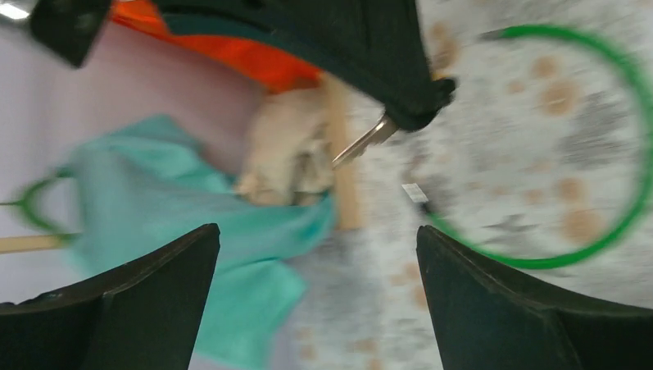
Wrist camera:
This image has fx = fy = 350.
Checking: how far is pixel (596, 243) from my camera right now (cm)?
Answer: 37.4 cm
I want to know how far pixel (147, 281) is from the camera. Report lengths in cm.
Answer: 8.8 cm
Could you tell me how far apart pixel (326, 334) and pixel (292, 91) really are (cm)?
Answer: 49.1 cm
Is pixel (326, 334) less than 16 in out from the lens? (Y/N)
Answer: N
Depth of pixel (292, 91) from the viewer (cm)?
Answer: 67.6 cm
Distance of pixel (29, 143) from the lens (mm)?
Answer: 583 mm
